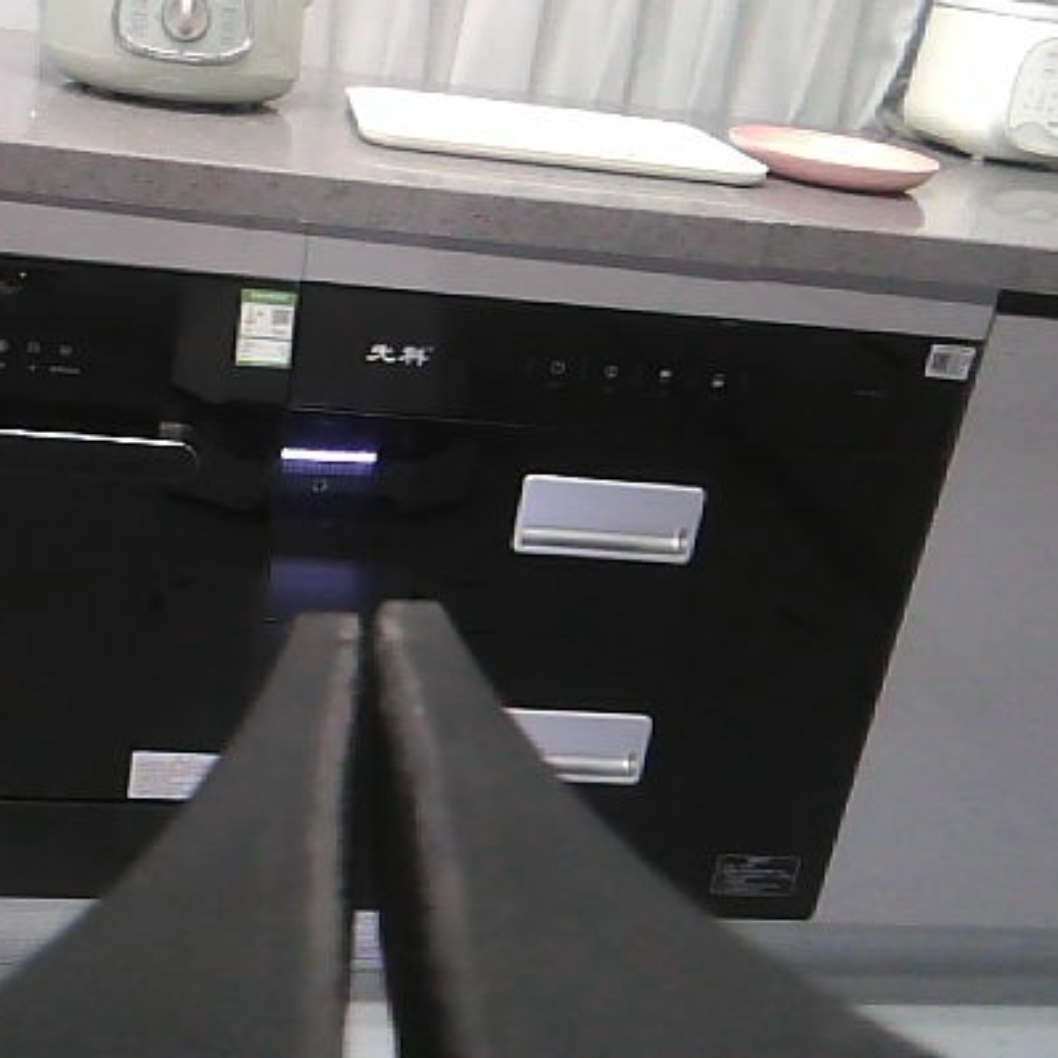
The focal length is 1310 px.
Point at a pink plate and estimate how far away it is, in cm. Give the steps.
Position in the image: (825, 157)
Edge pixels: (731, 139), (926, 178)
Size in pixels = √((926 − 731)² + (178 − 139)²) = 199 px
Physical size ≈ 17.8 cm
Distance from the camera = focal length × physical size ÷ size in pixels = 1310 × 17.8 ÷ 199 = 117.2 cm
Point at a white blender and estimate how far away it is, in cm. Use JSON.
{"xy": [1019, 75], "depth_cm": 146.1}
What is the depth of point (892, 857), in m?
1.31
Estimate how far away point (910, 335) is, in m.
1.10
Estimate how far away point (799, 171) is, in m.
1.21
